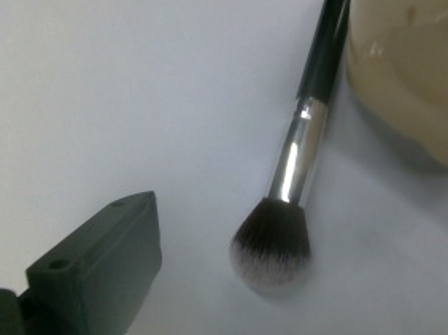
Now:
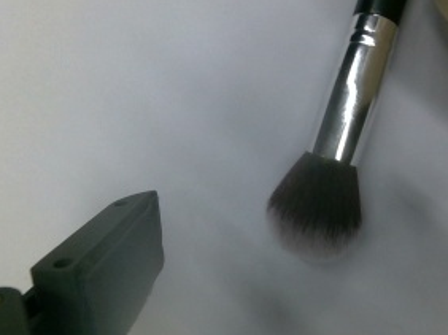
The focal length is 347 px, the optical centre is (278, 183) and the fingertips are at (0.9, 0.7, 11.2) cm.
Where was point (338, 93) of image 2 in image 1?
[286, 152]
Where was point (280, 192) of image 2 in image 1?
[241, 229]
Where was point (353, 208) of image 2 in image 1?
[301, 240]
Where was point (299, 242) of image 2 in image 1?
[256, 267]
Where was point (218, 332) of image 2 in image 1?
out of view
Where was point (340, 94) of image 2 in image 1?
[288, 153]
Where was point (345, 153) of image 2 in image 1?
[294, 196]
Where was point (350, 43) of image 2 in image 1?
[293, 118]
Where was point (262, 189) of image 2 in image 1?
[228, 236]
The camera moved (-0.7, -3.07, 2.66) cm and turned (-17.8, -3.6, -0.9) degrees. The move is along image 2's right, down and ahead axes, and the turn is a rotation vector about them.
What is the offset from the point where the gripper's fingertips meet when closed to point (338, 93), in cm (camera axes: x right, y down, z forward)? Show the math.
Match in image 1: (286, 152)
Lens distortion: small
With the camera's turn undone = (286, 152) rotated by (17.8, 3.6, 0.9) degrees = (311, 36)
Parallax in y = 36 - 93 = -57 px
Pixels from centre = 36 - 183 = -147 px
Depth = (focal length · move down - pixels from centre · move ahead) / parallax = (347 · (-3.07) - (-147) · 2.66) / (-57) = (-1065.29 - (-391.02)) / (-57) = -674.27 / (-57) = 11.8 cm
Right of the camera = (x - centre x) · depth / focal length = (338 - 278) · 11.8 / 347 = 2.0 cm
Down from the camera = (y - centre y) · depth / focal length = (93 - 183) · 11.8 / 347 = -3.1 cm
From the fingertips = (right, down, depth) - fingertips = (2.0, -3.1, 11.8) - (0.9, 0.7, 11.2) = (1.1, -3.8, 0.6) cm
Between the fingers? no
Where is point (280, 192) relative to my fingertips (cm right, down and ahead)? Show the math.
Match in image 1: (241, 229)
Lens distortion: small
With the camera's turn undone = (241, 229) rotated by (17.8, 3.6, 0.9) degrees = (263, 120)
Parallax in y = 120 - 192 = -72 px
Pixels from centre = 120 - 183 = -63 px
Depth = (focal length · move down - pixels from centre · move ahead) / parallax = (347 · (-3.07) - (-63) · 2.66) / (-72) = (-1065.29 - (-167.58)) / (-72) = -897.71 / (-72) = 12.5 cm
Right of the camera = (x - centre x) · depth / focal length = (280 - 278) · 12.5 / 347 = 0.1 cm
Down from the camera = (y - centre y) · depth / focal length = (192 - 183) · 12.5 / 347 = 0.3 cm
From the fingertips = (right, down, depth) - fingertips = (0.1, 0.3, 12.5) - (0.9, 0.7, 11.2) = (-0.8, -0.4, 1.3) cm
Between the fingers? maybe
